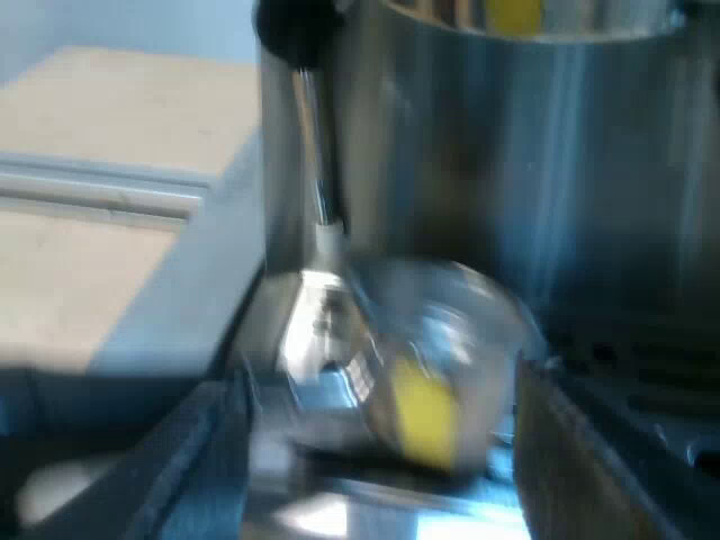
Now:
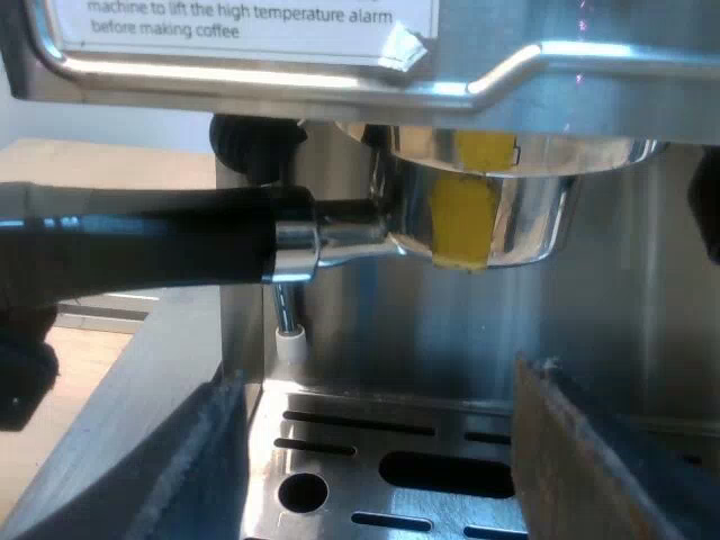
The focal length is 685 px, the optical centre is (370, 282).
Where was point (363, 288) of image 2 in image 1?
[400, 180]
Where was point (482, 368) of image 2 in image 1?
[512, 261]
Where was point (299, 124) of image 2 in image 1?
[340, 10]
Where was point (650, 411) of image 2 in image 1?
[675, 305]
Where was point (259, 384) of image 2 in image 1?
[298, 273]
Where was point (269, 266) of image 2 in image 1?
moved
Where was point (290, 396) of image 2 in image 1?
[328, 285]
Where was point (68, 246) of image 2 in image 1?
moved
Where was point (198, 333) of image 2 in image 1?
[240, 228]
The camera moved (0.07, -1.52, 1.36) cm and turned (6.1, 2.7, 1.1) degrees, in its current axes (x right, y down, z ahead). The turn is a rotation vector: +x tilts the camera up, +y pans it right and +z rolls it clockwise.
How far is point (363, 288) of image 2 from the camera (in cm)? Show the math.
Match in image 1: (400, 180)
Lens distortion: small
With the camera's turn undone = (400, 180) rotated by (-6.1, -2.7, -1.1) degrees = (366, 253)
Disparity in y = 253 - 288 = -35 px
Pixels from centre = 253 - 282 = -29 px
Depth = (focal length * move down - pixels from centre * move ahead) / disparity = (685 * (-1.52) - (-29) * 1.36) / (-35) = (-1041.2 - (-39.44)) / (-35) = -1001.76 / (-35) = 28.6 cm
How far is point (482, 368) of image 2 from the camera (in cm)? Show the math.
Match in image 1: (512, 261)
Lens distortion: small
With the camera's turn undone = (512, 261) rotated by (-6.1, -2.7, -1.1) degrees = (479, 332)
Disparity in y = 332 - 368 = -36 px
Pixels from centre = 332 - 282 = 50 px
Depth = (focal length * move down - pixels from centre * move ahead) / disparity = (685 * (-1.52) - 50 * 1.36) / (-36) = (-1041.2 - 68) / (-36) = -1109.2 / (-36) = 30.8 cm
